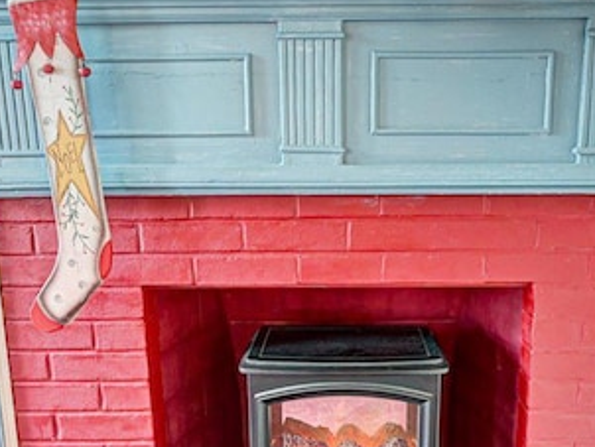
* **true distance the small hanging stocking at (64,150) to the blue painted mantel at (312,60) (centimeters):** 54
* **range the spot at (20,406) to the star on stocking at (69,164) (centimeters):** 65
* **distance camera to the small hanging stocking at (64,150) (centimeters):** 162
* **the star on stocking at (69,164) depth estimate (centimeters):** 162
* **sensor-to-blue painted mantel at (312,60) distance (centimeters):** 169
